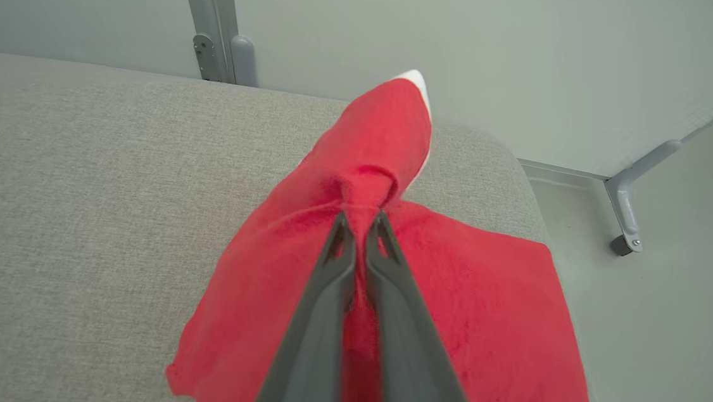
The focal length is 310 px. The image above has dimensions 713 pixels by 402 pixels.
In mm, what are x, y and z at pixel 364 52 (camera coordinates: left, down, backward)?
(-15, -269, -564)

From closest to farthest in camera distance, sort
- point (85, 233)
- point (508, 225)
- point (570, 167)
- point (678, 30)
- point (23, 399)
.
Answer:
1. point (23, 399)
2. point (85, 233)
3. point (508, 225)
4. point (678, 30)
5. point (570, 167)

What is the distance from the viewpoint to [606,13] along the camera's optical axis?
482 millimetres

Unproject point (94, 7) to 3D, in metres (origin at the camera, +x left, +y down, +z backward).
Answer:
(0.438, -0.324, -0.485)

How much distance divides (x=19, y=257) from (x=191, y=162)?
12.8 cm

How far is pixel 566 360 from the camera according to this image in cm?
22.0

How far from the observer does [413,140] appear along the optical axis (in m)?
0.122

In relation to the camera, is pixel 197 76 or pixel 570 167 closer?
pixel 197 76

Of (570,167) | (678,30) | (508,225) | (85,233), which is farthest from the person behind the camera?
(570,167)

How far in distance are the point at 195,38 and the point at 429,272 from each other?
1.885 feet

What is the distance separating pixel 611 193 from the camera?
831mm

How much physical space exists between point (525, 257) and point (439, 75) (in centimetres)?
43.3

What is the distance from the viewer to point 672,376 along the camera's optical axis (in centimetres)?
66.1

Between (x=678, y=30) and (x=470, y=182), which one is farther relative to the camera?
(x=678, y=30)

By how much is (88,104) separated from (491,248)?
38.2 centimetres

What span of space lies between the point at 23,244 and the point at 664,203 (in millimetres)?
1290

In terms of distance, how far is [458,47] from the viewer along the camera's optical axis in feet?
1.796

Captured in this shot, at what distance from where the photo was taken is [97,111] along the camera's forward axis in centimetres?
26.9

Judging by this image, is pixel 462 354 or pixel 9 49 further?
pixel 9 49

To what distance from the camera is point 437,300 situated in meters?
0.222

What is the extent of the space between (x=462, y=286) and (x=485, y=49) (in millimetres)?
480

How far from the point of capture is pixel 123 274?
203mm

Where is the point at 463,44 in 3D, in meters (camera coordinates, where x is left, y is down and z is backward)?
(-0.188, -0.273, -0.543)
